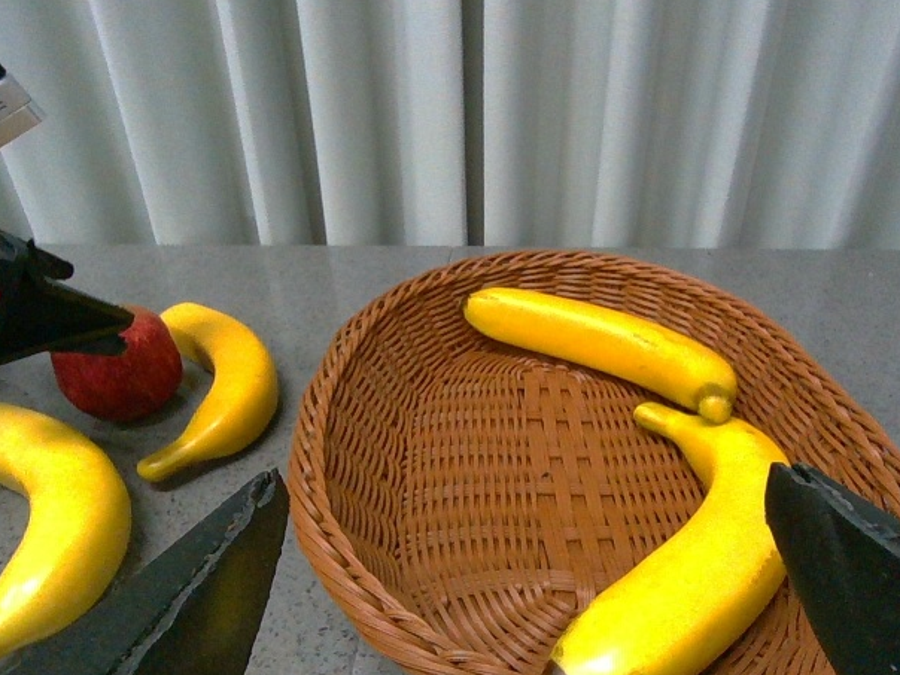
forward reach from the fingertips to the wicker basket @ 358,581 ... 0.055 m.
required lateral move for the wicker basket @ 358,581 ... Left.
the wicker basket @ 358,581 above/below tool axis (wrist cam) ... Down by 0.095 m.
